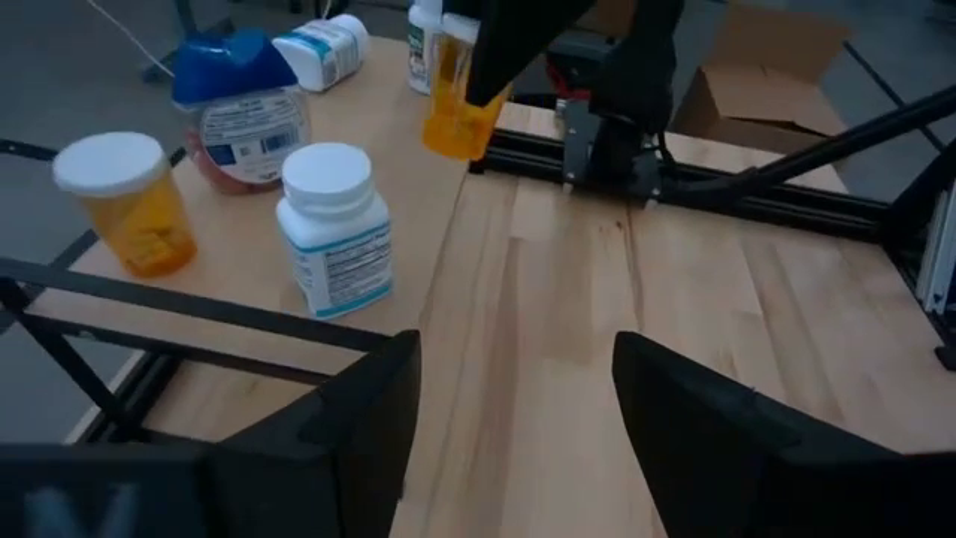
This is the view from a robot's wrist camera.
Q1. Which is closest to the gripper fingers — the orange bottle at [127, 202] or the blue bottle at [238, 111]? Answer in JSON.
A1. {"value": "orange bottle"}

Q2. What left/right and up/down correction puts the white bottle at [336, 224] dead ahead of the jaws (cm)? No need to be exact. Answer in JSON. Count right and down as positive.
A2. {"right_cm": -8, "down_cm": 0}

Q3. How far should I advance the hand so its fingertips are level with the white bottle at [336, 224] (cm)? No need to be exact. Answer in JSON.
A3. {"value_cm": 12}

